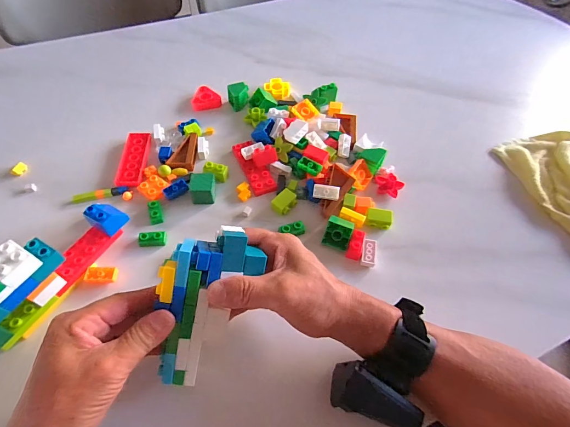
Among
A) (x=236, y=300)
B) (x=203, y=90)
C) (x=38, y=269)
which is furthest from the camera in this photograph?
(x=203, y=90)

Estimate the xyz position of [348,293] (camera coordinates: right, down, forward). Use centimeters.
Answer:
(5.5, 6.9, 28.7)

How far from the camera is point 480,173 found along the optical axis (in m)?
0.504

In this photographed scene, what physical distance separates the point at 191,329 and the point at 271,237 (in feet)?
0.349

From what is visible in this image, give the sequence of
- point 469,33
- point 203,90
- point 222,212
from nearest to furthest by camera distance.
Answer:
point 222,212 → point 203,90 → point 469,33

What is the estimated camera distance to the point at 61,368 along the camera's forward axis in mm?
226

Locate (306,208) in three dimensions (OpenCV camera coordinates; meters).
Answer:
(0.029, -0.007, 0.443)

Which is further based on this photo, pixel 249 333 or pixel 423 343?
pixel 249 333

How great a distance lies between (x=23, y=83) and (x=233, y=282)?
0.592 meters

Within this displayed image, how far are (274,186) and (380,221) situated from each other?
0.148 m

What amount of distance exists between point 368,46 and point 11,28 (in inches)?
37.25

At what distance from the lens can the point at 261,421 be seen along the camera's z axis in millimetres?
318

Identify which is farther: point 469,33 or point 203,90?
point 469,33

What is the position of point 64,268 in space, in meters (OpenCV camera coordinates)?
(-0.241, 0.060, 0.350)

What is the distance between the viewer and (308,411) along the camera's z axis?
32.1 cm

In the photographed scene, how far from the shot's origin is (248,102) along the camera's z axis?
21.77 inches

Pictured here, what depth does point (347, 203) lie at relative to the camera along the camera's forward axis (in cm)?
43.7

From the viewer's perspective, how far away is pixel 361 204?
17.13 inches

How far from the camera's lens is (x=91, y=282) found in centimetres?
35.6

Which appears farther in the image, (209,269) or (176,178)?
(176,178)

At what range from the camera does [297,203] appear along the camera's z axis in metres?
0.446

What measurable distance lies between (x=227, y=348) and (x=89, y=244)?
19.7 cm

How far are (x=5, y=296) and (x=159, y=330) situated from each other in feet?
0.502
